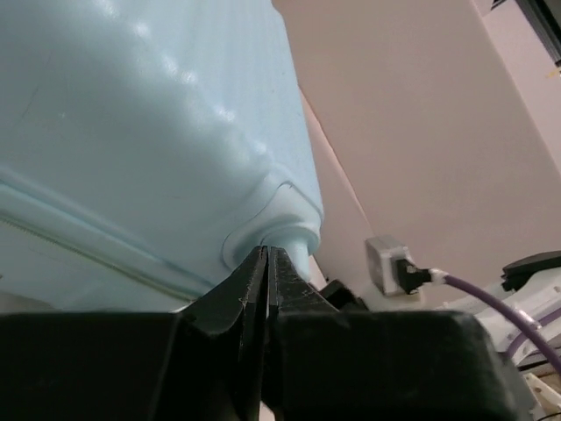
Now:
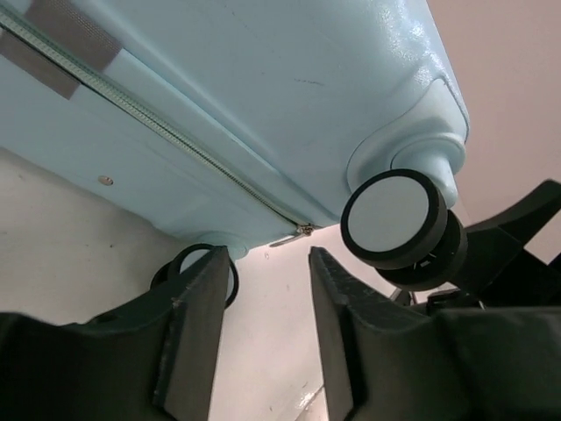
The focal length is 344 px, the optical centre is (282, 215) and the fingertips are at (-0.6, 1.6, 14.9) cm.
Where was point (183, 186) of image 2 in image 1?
[73, 276]
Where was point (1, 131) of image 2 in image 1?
out of view
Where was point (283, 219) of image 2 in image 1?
[175, 297]
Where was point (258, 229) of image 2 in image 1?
[155, 304]
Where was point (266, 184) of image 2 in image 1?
[152, 271]
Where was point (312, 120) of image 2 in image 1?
[181, 223]
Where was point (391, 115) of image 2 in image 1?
[249, 213]
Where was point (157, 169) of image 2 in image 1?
[44, 266]
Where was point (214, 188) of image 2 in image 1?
[103, 276]
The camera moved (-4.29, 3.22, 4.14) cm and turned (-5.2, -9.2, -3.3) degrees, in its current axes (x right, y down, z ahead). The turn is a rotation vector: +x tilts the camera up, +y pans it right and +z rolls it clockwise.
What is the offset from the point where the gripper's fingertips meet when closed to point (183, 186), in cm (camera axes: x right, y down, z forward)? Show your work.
Same point in image 1: (73, 276)
Lens distortion: small
With the camera's turn undone = (73, 276) rotated by (5.2, 9.2, 3.3) degrees = (142, 231)
Shift in y = 231 - 186 = 45 px
Pixels from centre = 231 - 215 = 16 px
Depth = (focal length * move down - pixels from centre * move ahead) / shift = (344 * 3.22 - 16 * 4.14) / 45 = (1107.68 - 66.24) / 45 = 1041.44 / 45 = 23.1 cm
Right of the camera = (x - centre x) * depth / focal length = (183 - 282) * 23.1 / 344 = -6.6 cm
Down from the camera = (y - centre y) * depth / focal length = (186 - 215) * 23.1 / 344 = -1.9 cm
Offset = (right, down, depth) - fingertips = (-6.6, -1.9, 23.1) - (-0.6, 1.6, 14.9) = (-6.0, -3.5, 8.2) cm
Would the fingertips close on that exact spot? no
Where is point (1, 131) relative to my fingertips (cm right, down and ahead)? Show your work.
Same point in image 1: out of view, so can't triangulate
Depth ≈ 18.8 cm
Right of the camera ≈ -15.6 cm
Down from the camera ≈ -4.7 cm
Offset = (right, down, depth) - fingertips = (-15.6, -4.7, 18.8) - (-0.6, 1.6, 14.9) = (-15.0, -6.3, 3.9) cm
Would the fingertips close on that exact spot? no
